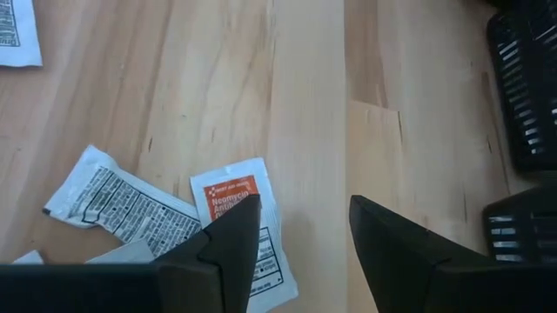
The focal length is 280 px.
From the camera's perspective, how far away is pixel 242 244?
75 mm

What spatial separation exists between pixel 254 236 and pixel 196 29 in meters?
0.105

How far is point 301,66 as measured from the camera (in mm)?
155

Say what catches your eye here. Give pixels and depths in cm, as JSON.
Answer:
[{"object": "orange-labelled packet", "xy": [269, 215], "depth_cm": 12.4}]

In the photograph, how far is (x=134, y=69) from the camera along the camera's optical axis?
0.121 metres

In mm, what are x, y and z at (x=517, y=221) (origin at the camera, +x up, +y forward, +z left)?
(-34, 149, -128)

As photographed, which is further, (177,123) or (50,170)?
(177,123)

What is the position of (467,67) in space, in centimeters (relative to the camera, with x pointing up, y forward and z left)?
(6.8, 21.1, -14.3)

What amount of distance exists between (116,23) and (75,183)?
2.87 inches

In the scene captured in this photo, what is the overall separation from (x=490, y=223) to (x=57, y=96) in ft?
0.743

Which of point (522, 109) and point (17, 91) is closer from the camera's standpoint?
point (17, 91)

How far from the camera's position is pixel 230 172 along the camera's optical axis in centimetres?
12.2

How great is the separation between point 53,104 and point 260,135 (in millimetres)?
83

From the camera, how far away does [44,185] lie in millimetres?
99

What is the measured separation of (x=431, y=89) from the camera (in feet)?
0.621

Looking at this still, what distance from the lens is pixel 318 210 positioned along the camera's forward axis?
5.33 inches

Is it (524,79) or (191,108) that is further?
(524,79)

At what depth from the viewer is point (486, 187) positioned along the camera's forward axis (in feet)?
0.600
